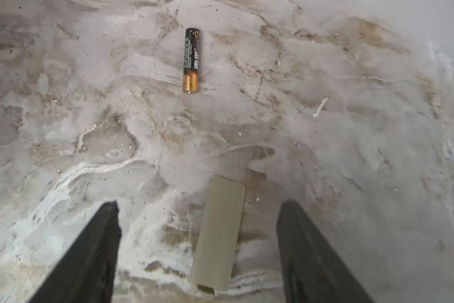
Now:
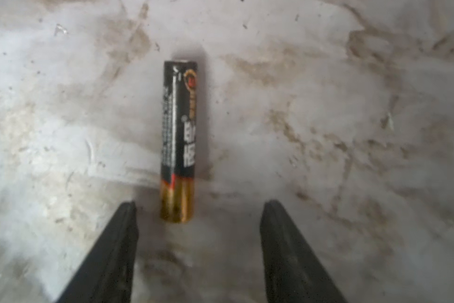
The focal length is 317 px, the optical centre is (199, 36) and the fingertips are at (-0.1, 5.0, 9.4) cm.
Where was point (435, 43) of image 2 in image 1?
[295, 32]
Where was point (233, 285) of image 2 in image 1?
[213, 129]
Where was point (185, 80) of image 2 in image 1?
[194, 35]
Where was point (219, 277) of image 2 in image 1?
[207, 125]
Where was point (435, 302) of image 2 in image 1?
[301, 140]
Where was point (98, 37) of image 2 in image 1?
[157, 20]
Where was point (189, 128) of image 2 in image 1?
[196, 54]
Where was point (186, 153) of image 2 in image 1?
[195, 63]
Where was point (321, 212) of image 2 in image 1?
[251, 99]
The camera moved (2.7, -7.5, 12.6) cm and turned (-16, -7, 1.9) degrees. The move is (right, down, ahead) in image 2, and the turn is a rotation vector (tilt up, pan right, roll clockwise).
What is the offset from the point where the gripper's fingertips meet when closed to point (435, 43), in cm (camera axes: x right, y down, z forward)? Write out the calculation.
Match in image 1: (295, 32)
Lens distortion: small
Corrected for the turn = (295, 32) rotated by (16, 7, -1.9) degrees = (343, -66)
Disparity in y = -66 - 43 = -109 px
Pixels from centre = -66 - 36 = -102 px
Depth = (focal length * move down - pixels from centre * move ahead) / disparity = (317 * (-7.5) - (-102) * 12.6) / (-109) = (-2377.5 - (-1285.2)) / (-109) = -1092.3 / (-109) = 10.0 cm
Right of the camera = (x - centre x) * depth / focal length = (435 - 199) * 10.0 / 317 = 7.4 cm
Down from the camera = (y - centre y) * depth / focal length = (43 - 36) * 10.0 / 317 = 0.2 cm
From the fingertips = (right, down, depth) - fingertips = (7.4, 0.2, 10.0) - (-0.1, 5.0, 9.4) = (7.5, -4.8, 0.6) cm
Between the fingers? no
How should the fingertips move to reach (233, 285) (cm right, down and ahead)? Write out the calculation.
Match in image 1: (213, 129)
Lens distortion: small
Corrected for the turn = (213, 129) rotated by (16, 7, -1.9) degrees = (253, 37)
Disparity in y = 37 - 285 = -248 px
Pixels from centre = 37 - 36 = 1 px
Depth = (focal length * move down - pixels from centre * move ahead) / disparity = (317 * (-7.5) - 1 * 12.6) / (-248) = (-2377.5 - 12.6) / (-248) = -2390.1 / (-248) = 9.6 cm
Right of the camera ≈ 1.0 cm
Down from the camera ≈ 7.1 cm
From the fingertips = (right, down, depth) - fingertips = (1.0, 7.1, 9.6) - (-0.1, 5.0, 9.4) = (1.1, 2.1, 0.2) cm
Between the fingers? no
